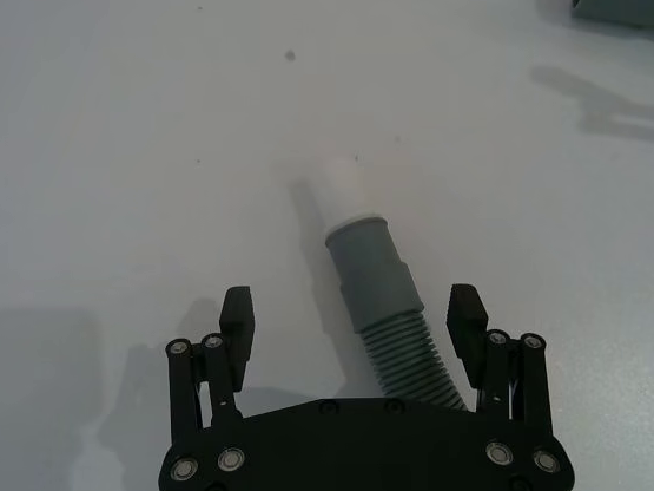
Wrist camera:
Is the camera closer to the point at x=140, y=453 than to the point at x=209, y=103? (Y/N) Y
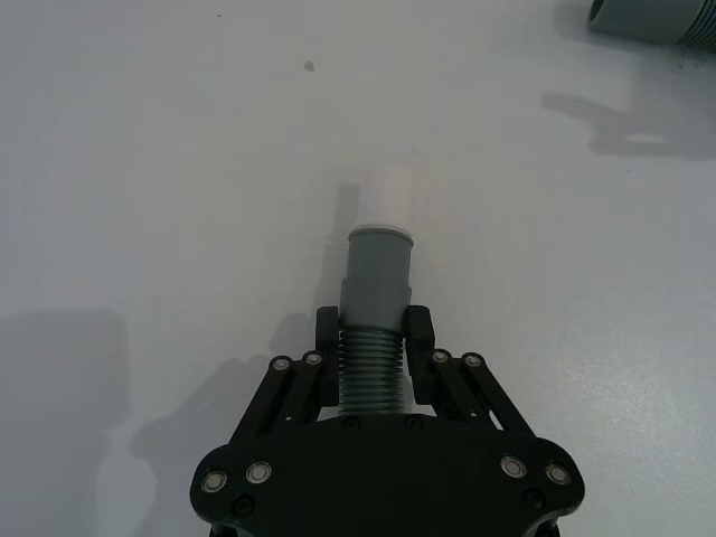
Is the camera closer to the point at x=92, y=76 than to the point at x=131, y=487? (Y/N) N
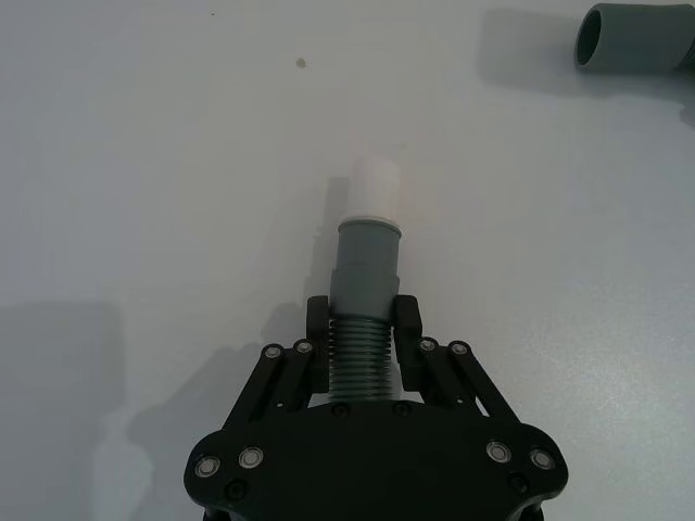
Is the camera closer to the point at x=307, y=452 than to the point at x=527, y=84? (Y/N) Y
